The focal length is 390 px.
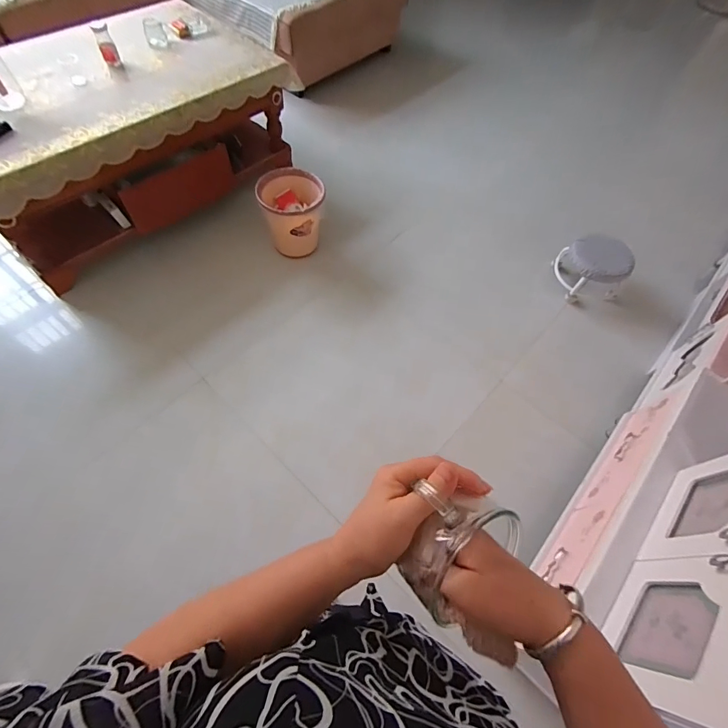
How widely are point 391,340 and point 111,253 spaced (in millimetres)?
1237

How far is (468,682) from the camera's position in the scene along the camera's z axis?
296 mm

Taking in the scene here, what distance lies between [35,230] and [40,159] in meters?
0.267

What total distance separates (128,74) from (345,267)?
44.03 inches

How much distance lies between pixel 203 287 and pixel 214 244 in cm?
20.7

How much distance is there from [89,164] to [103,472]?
108.1 cm

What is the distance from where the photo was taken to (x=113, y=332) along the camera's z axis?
148.9cm

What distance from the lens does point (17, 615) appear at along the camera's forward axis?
1220mm

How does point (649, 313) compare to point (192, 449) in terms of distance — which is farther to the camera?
point (649, 313)

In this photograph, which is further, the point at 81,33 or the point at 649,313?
the point at 649,313

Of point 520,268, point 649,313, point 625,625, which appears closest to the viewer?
point 625,625

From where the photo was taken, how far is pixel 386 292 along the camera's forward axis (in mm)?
1831

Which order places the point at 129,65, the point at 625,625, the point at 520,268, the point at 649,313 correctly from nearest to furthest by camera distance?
the point at 625,625 < the point at 129,65 < the point at 649,313 < the point at 520,268

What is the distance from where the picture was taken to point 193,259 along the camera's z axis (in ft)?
5.563

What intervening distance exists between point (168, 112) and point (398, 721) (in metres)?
1.791

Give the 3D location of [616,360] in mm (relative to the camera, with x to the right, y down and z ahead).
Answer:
(1158, -15, 1775)

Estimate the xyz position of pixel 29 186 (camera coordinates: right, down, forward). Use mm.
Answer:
(-1061, -563, 1226)

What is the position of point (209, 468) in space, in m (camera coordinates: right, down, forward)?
(-0.642, 0.436, 1.609)

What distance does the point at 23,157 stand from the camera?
1204mm

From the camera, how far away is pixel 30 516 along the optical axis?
4.163 ft

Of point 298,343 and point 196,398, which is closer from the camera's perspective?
point 196,398

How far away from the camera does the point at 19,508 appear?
1258 mm

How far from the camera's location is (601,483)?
118.5cm
